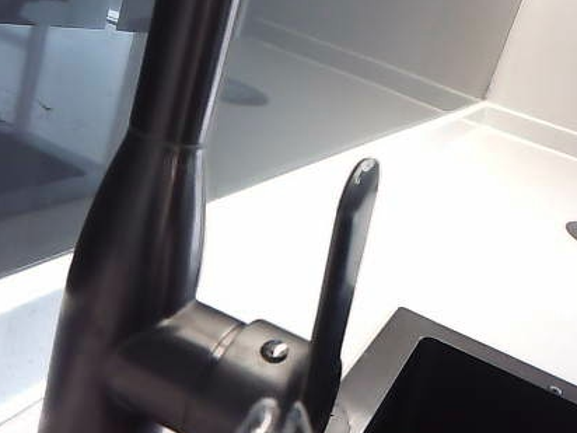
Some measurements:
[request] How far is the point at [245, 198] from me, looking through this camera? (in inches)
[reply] 17.6 in
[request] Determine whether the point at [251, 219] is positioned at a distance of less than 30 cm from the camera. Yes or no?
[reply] no
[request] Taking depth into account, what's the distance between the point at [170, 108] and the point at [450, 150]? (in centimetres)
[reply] 91.8 cm
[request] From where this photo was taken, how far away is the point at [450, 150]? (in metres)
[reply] 1.047 m
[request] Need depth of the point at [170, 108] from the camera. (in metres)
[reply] 0.185 m
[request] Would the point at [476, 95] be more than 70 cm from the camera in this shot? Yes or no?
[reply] yes
